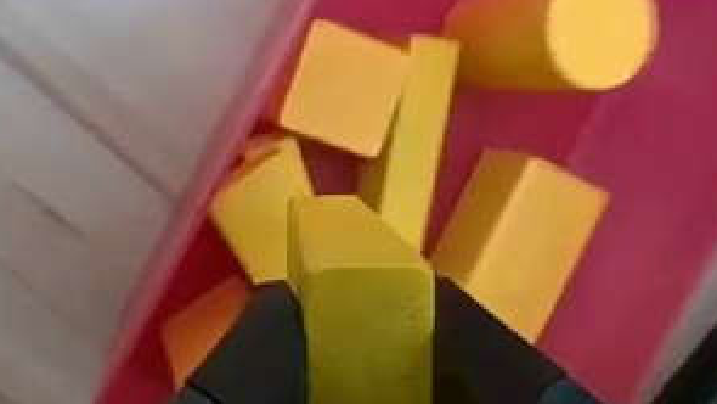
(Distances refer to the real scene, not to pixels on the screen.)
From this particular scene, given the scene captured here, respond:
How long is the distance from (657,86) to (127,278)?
0.605 feet

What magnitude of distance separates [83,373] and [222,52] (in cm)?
10.7

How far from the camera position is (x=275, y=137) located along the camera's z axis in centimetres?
21.9

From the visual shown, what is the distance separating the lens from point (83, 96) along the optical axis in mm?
222

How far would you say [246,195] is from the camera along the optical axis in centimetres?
20.2

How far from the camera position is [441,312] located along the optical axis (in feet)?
0.31

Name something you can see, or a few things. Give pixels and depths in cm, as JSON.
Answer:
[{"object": "yellow block", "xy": [363, 339], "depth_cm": 9.0}]

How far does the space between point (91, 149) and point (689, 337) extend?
8.75 inches

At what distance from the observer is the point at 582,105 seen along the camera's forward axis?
0.28m

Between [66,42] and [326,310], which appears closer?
[326,310]

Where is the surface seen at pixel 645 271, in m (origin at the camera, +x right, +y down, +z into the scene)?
(0.080, 0.020, 0.237)

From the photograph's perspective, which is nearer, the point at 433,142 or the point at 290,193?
the point at 290,193

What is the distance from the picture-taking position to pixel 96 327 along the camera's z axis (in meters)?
0.23

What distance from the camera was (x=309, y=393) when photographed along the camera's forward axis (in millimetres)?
89

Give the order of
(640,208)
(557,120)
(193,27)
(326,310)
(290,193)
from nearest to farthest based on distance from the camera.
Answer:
(326,310) → (290,193) → (193,27) → (640,208) → (557,120)

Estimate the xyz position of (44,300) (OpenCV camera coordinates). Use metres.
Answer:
(-0.094, 0.030, 0.227)

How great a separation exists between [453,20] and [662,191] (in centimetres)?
8.0

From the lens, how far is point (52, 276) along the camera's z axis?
22.6cm
